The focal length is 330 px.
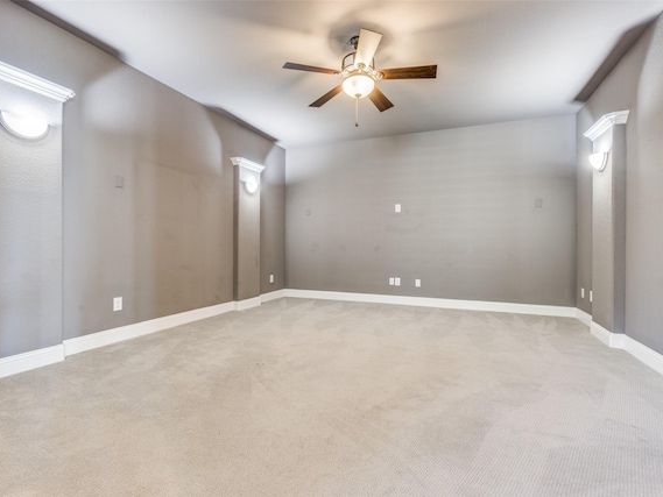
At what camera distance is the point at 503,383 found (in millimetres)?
2271

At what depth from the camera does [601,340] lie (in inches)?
128

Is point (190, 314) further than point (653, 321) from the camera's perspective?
Yes

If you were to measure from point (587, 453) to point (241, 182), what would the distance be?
14.7 feet

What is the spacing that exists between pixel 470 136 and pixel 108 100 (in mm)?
4601

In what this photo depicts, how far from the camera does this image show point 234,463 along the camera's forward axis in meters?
1.41

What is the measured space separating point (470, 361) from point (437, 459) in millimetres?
1411

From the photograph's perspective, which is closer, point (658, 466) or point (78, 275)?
point (658, 466)

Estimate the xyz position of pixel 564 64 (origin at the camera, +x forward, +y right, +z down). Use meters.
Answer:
(3.19, 2.25, -1.78)

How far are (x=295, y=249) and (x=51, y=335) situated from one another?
12.7ft

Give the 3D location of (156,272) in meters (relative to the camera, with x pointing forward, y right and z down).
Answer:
(3.56, -1.92, 0.27)

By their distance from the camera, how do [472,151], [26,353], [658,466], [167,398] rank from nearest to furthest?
[658,466], [167,398], [26,353], [472,151]

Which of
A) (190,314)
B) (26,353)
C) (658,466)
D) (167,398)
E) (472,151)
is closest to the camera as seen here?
(658,466)

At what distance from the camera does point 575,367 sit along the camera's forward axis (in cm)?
259

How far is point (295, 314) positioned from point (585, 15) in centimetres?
410

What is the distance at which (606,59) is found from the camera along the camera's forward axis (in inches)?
122

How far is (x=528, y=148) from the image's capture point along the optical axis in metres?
4.66

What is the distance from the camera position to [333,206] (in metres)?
5.80

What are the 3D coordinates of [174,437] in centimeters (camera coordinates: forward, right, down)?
(160, -77, 93)

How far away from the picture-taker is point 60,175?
2.59 meters

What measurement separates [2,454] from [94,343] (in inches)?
64.4

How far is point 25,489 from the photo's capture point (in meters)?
1.24
